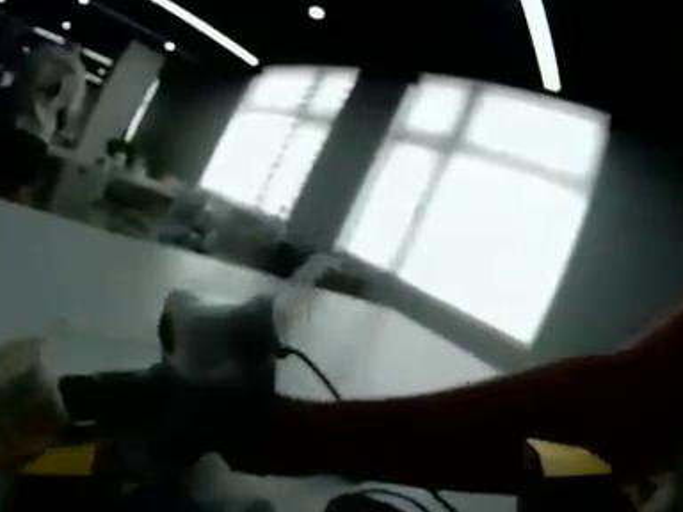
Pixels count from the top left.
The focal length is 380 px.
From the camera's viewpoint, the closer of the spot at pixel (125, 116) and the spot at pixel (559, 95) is the spot at pixel (559, 95).
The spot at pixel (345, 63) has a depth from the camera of 3.60 m.
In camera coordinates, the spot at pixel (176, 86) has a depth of 5.28 m.
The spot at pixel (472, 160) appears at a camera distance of 2.65 m.
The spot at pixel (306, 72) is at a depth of 3.90 m.
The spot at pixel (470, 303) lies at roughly 2.44 m from the camera.
